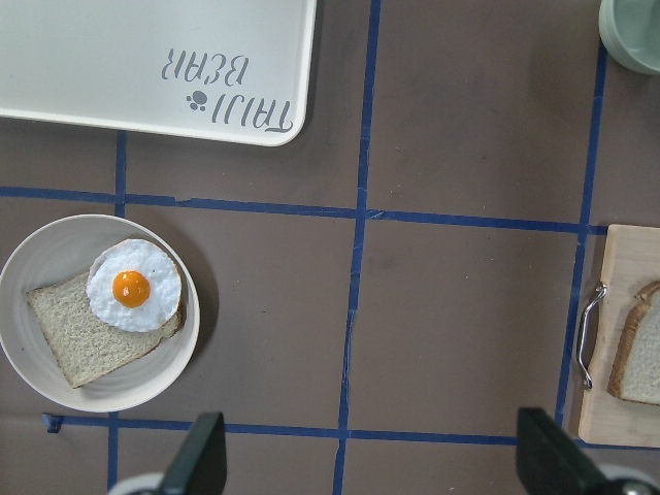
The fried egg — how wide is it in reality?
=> 8.7cm.
